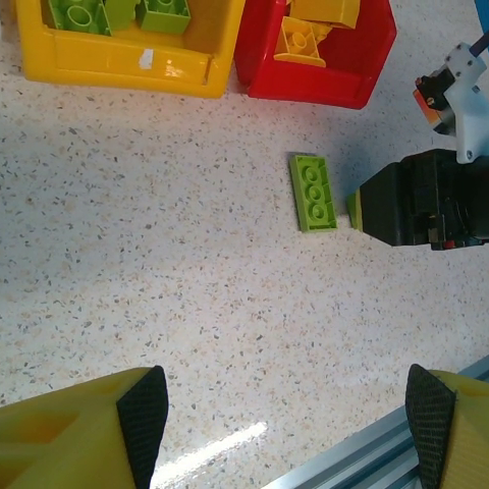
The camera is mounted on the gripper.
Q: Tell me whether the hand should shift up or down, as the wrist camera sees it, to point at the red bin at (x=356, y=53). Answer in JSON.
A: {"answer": "up"}
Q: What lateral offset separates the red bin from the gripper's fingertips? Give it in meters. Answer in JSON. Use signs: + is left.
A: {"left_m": -0.057}
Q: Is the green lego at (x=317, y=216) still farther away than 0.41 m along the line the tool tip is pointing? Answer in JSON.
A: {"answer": false}
